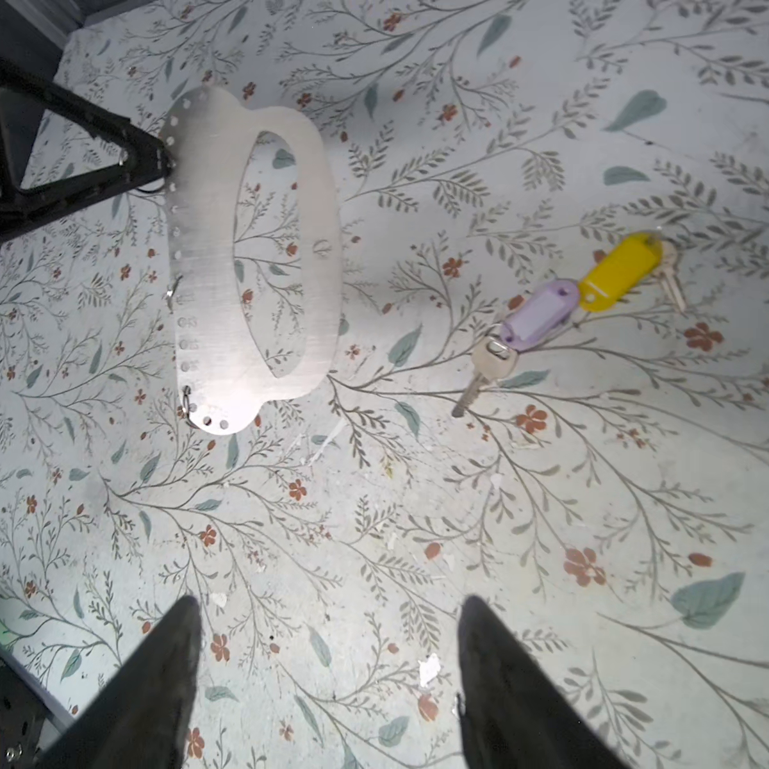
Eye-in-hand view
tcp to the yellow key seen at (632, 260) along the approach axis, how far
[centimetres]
around 17.8 cm

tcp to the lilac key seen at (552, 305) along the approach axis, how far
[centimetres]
around 18.3 cm

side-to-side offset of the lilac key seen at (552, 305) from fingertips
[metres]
0.126 m right

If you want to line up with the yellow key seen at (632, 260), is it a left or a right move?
right

